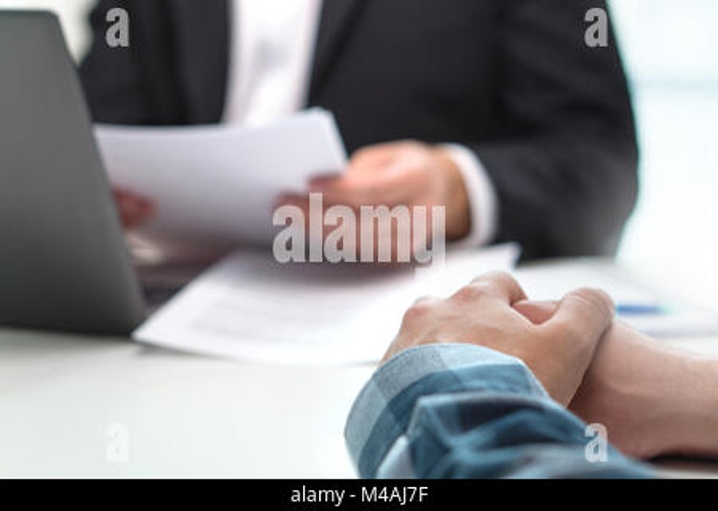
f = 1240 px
(1) Next: the document on desk at (303, 308) or pixel (557, 377), which is closer to the camera? Tell me briefly.
Solution: Pixel (557, 377) is closest.
(2) I want the depth gap: how far behind pixel (654, 376) is pixel (82, 395)? Tell me briefly.
Solution: Around 4.5 inches, I think.
(3) If I'm looking through this camera, how far away is pixel (265, 289)? Tell me briefly.
Solution: Roughly 38.3 inches from the viewpoint.
(4) Distance, the document on desk at (303, 308) to pixel (82, 395)? Tell me briefly.
Solution: I get 7.7 inches.
(5) Say how far pixel (654, 376) is from pixel (265, 289). Tell me briefly.
Solution: They're about 14.9 inches apart.
